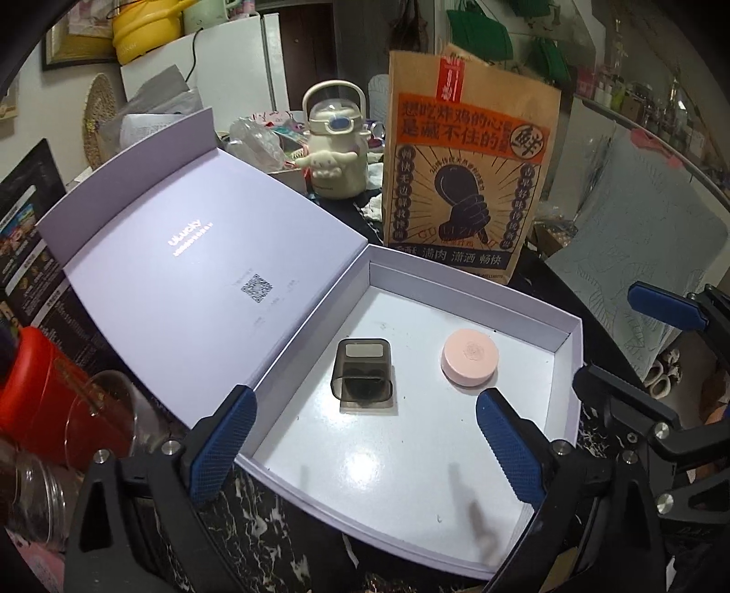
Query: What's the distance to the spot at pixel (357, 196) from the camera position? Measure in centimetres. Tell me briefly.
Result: I'd say 43.9 centimetres.
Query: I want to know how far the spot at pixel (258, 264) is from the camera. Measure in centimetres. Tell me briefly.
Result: 21.3 centimetres.
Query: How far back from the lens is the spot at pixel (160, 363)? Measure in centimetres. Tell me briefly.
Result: It's roughly 15.3 centimetres from the lens.
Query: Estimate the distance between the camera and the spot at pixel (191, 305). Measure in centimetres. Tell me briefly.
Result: Somewhere near 17.8 centimetres.
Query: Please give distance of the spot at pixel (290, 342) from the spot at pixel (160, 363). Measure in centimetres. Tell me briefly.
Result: Approximately 9.9 centimetres.
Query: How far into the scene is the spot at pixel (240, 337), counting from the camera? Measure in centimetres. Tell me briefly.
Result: I'd say 18.3 centimetres.
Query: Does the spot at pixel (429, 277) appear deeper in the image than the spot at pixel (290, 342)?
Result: yes
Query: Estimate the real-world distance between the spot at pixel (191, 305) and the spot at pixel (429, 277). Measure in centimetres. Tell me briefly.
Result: Roughly 20.7 centimetres.
